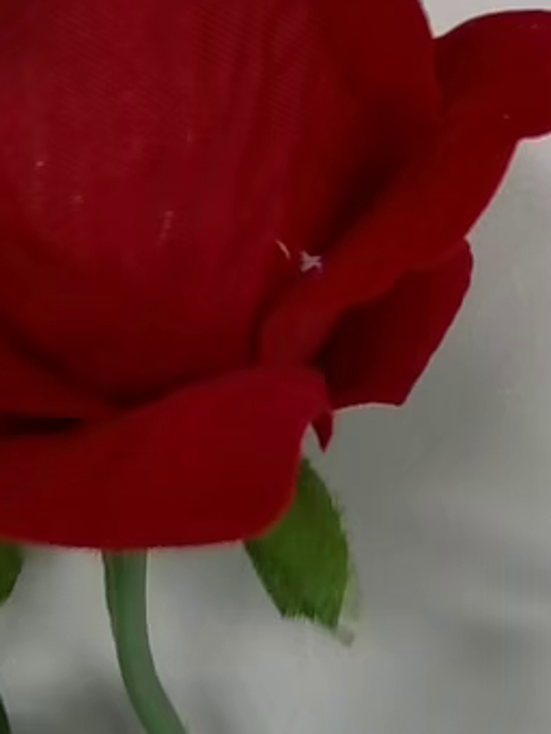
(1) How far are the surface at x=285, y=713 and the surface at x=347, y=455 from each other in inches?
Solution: roughly 1.6 inches
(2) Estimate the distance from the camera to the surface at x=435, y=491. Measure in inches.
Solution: roughly 4.9 inches
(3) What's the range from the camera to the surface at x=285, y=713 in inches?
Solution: roughly 5.2 inches
